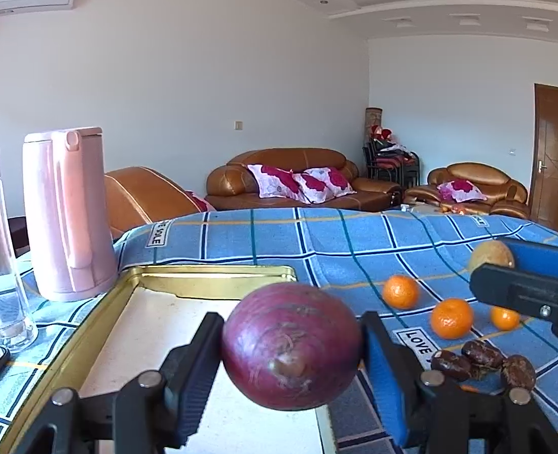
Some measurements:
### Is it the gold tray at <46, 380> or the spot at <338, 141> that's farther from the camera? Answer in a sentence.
Of the pair the gold tray at <46, 380> and the spot at <338, 141>, the one farther out is the spot at <338, 141>.

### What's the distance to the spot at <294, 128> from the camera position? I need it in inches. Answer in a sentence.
The range from the camera to the spot at <294, 128> is 138.0 in.

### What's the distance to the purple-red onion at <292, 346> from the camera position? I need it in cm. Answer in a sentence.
In camera coordinates, the purple-red onion at <292, 346> has a depth of 8.7 cm.

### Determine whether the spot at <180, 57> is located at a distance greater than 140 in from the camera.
no

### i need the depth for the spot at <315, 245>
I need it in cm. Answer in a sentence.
Along the camera's viewing axis, the spot at <315, 245> is 48.3 cm out.

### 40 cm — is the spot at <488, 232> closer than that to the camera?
no

